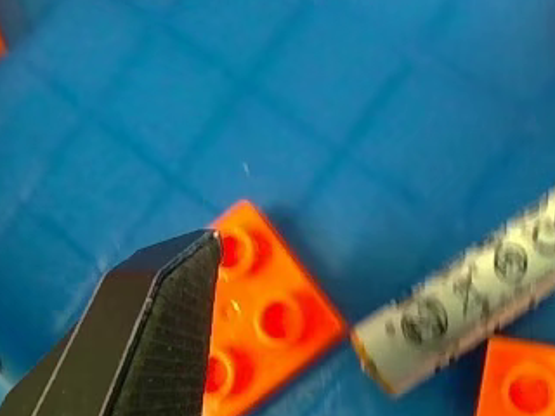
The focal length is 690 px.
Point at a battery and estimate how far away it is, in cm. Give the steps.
Location: (512, 269)
Endpoints: (460, 254), (508, 323)
Apparent size = sqrt((508 - 460)^2 + (323 - 254)^2) = 84 px
True size: about 1.4 cm
Distance from the camera = focal length * true size / apparent size = 690 * 1.4 / 84 = 11.5 cm
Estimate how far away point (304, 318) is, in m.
0.12
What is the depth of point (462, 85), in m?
0.14
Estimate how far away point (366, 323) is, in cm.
11.9
